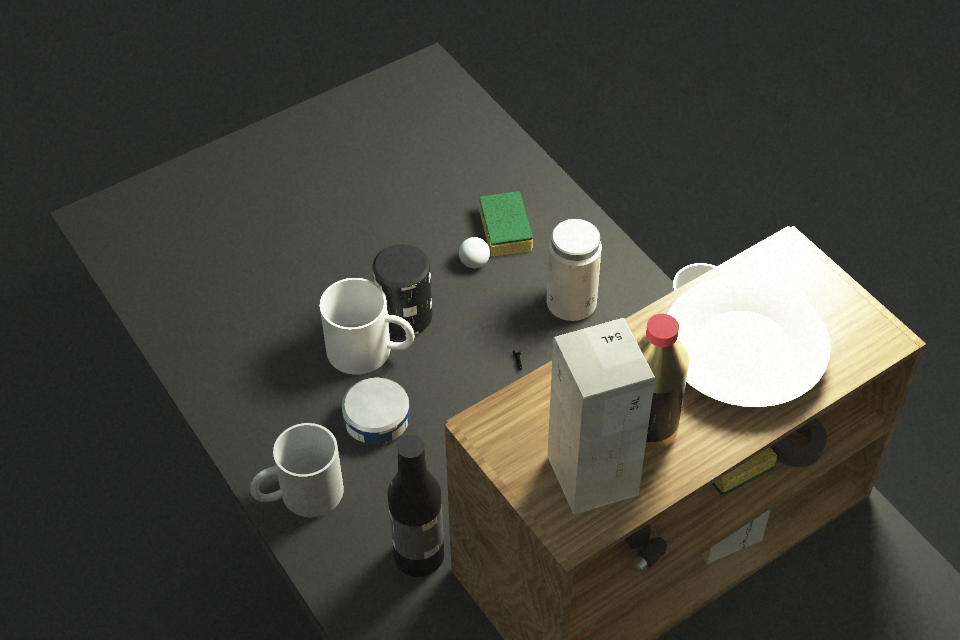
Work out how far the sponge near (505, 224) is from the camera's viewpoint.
In this image, the depth of the sponge near (505, 224) is roughly 2.05 m.
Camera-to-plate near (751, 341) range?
The plate near (751, 341) sits 1.57 m from the camera.
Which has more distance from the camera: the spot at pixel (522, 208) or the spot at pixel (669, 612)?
Seen from the camera, of the spot at pixel (669, 612) and the spot at pixel (522, 208) the further one is the spot at pixel (522, 208).
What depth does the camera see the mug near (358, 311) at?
The mug near (358, 311) lies at roughly 1.96 m from the camera.
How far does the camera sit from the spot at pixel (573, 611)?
The spot at pixel (573, 611) has a depth from the camera of 1.54 m.
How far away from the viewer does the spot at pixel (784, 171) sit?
The depth of the spot at pixel (784, 171) is 3.15 m.
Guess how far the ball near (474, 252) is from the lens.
The photo places the ball near (474, 252) at a depth of 2.01 m.
